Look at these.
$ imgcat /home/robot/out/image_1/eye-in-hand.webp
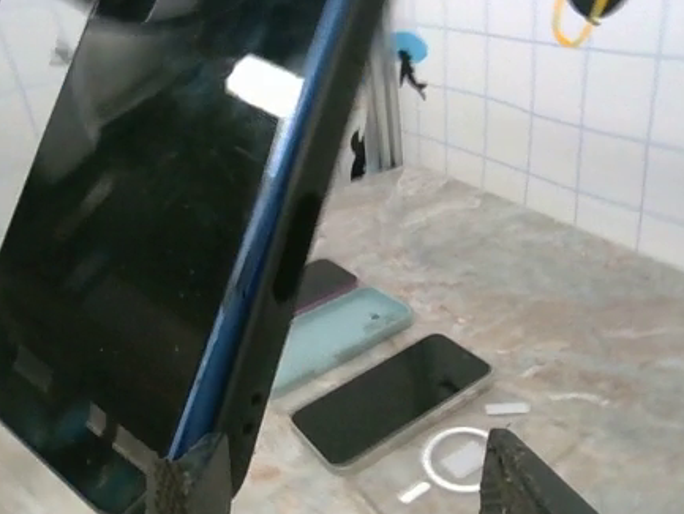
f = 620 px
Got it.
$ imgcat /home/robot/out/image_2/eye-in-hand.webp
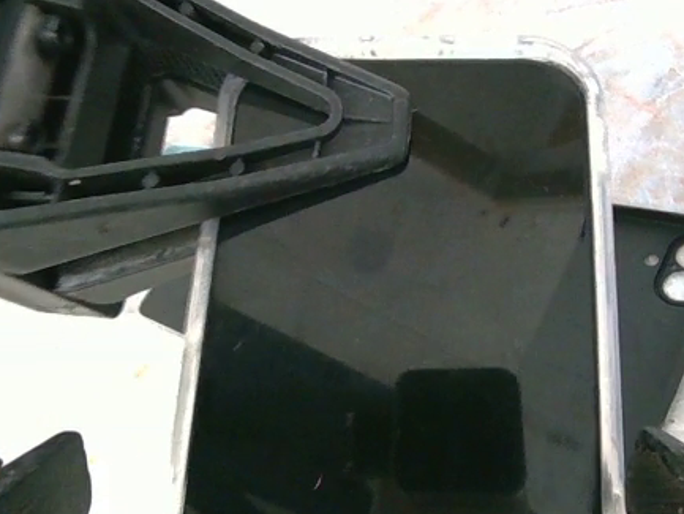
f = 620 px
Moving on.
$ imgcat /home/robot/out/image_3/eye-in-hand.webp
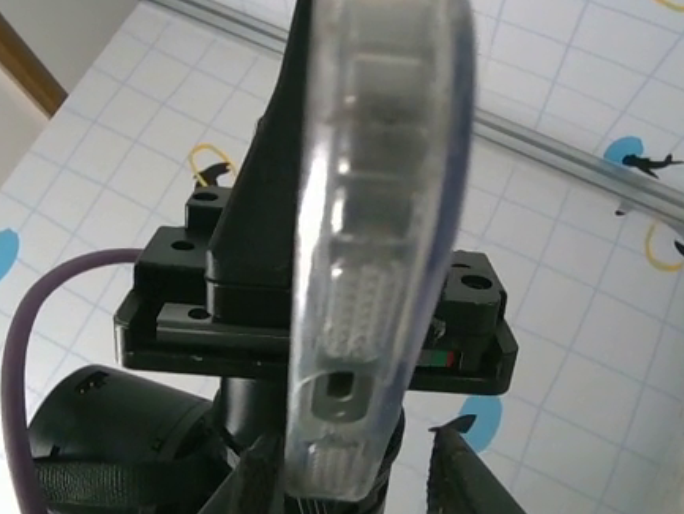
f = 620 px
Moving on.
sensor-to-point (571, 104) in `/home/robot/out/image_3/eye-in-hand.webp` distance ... 0.773 meters.
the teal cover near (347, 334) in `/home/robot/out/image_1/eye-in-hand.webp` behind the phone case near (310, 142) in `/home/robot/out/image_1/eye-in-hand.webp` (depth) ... 0.444 meters.
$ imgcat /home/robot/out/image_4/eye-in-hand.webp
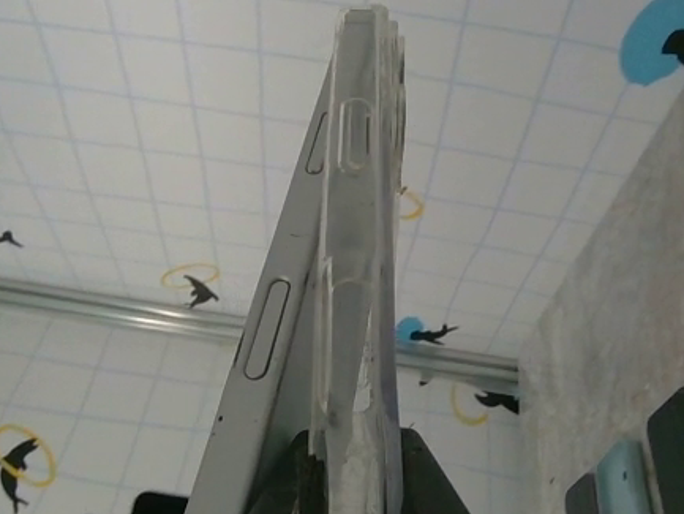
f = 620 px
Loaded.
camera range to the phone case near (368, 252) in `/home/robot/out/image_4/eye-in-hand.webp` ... 0.101 meters.
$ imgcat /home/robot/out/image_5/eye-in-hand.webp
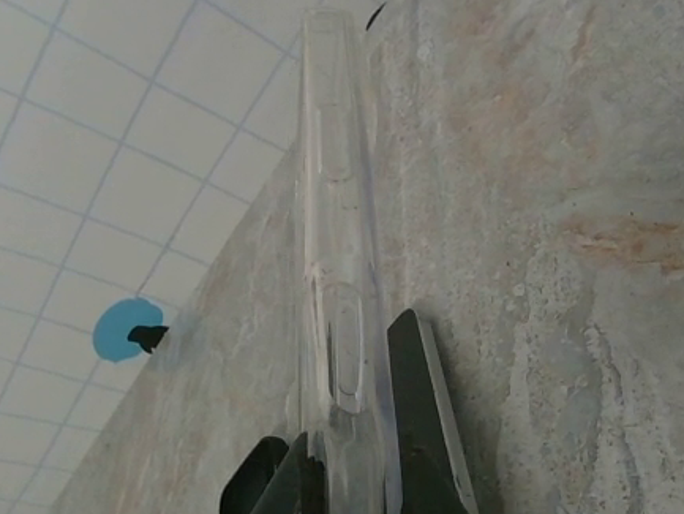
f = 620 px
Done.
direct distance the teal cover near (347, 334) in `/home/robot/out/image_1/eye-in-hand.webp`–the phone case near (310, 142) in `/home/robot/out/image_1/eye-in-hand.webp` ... 0.452 meters.
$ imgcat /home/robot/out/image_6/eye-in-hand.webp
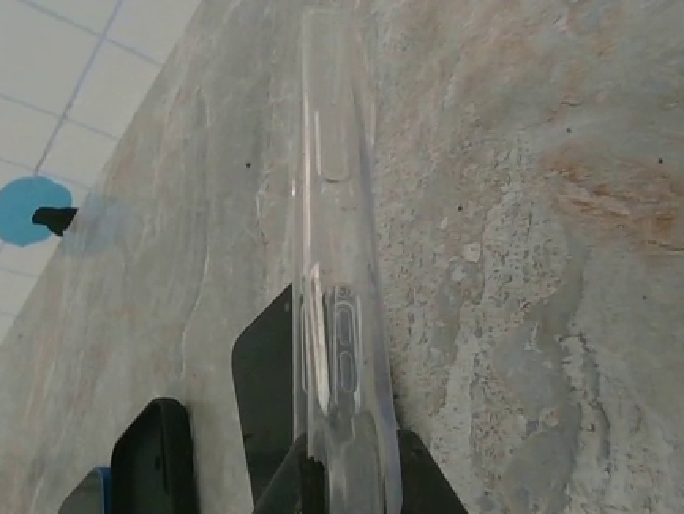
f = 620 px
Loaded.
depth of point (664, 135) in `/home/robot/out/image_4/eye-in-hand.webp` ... 0.534 meters.
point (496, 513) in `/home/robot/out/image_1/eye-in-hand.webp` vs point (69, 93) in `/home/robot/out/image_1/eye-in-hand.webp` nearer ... Point (496, 513) in `/home/robot/out/image_1/eye-in-hand.webp`.
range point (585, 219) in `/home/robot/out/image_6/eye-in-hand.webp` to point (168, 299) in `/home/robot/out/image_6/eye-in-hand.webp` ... 0.238 meters.
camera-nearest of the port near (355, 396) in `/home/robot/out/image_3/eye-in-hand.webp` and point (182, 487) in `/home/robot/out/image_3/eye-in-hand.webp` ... The port near (355, 396) in `/home/robot/out/image_3/eye-in-hand.webp`.
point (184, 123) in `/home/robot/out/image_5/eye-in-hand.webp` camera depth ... 0.500 meters.
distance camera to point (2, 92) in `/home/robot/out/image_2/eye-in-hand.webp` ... 0.103 meters.
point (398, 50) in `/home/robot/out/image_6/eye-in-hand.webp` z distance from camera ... 0.219 meters.
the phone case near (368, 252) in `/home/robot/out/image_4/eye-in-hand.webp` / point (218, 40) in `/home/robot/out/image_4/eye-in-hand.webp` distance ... 0.519 meters.
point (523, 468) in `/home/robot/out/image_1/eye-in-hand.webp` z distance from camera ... 0.081 meters.
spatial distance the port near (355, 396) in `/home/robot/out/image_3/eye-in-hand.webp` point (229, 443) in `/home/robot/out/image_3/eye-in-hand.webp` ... 0.116 meters.
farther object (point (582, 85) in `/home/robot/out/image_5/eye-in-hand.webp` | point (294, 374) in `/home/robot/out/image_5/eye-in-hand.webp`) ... Point (294, 374) in `/home/robot/out/image_5/eye-in-hand.webp`.
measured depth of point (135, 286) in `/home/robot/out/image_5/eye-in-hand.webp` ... 0.589 meters.
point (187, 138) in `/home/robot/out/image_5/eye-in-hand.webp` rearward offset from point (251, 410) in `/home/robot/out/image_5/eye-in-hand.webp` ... 0.096 meters.
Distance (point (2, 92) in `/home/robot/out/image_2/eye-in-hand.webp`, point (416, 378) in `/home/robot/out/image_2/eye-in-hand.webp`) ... 0.086 meters.
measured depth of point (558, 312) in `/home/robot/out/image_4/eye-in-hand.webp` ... 0.748 meters.
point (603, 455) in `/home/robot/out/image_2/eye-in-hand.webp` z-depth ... 0.101 meters.
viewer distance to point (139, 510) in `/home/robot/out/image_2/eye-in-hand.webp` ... 0.357 meters.
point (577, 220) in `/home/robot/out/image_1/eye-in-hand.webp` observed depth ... 0.685 meters.
